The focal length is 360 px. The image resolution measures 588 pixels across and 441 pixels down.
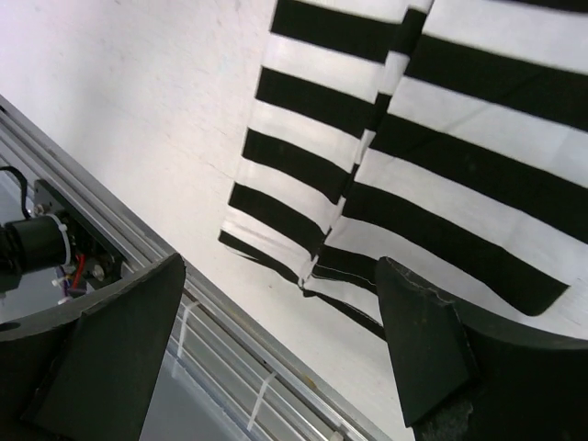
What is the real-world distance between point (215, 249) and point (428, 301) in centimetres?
22.2

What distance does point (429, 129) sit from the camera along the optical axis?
6.95 inches

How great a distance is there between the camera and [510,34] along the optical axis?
0.497ft

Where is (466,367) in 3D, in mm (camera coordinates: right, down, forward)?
(35, 29, 73)

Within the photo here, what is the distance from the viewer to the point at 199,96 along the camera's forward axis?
0.270 metres

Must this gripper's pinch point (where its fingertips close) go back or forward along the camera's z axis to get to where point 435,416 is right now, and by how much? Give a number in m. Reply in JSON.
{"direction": "back", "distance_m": 0.060}

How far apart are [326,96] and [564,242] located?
13.8 centimetres

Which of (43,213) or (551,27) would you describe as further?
(43,213)

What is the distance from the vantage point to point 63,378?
0.241ft

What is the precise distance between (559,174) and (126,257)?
38.2cm

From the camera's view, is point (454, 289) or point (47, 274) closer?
point (454, 289)

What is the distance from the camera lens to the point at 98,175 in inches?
15.06

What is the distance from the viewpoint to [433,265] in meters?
0.190

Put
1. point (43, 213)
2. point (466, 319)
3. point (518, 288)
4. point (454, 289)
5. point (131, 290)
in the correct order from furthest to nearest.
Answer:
point (43, 213) > point (454, 289) > point (518, 288) > point (131, 290) > point (466, 319)

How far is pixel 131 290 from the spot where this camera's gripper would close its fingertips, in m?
0.061

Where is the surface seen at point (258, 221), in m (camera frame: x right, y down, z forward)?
(-0.025, -0.003, 0.252)

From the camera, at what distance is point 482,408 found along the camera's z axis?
0.068 meters

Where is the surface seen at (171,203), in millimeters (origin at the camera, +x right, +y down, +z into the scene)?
(-108, -20, 316)

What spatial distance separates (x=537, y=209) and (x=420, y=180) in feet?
0.174

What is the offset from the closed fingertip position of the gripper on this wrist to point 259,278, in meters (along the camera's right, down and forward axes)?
(-0.020, 0.023, 0.121)

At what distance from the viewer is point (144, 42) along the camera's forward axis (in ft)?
0.970

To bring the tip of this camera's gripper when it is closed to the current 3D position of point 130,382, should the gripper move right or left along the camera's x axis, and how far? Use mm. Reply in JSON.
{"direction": "left", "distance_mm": 41}

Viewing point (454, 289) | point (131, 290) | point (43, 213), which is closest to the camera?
point (131, 290)

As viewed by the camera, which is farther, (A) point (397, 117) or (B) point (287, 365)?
(B) point (287, 365)

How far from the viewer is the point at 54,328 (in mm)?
74

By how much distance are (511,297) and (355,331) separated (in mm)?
95

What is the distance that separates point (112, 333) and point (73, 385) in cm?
1.7
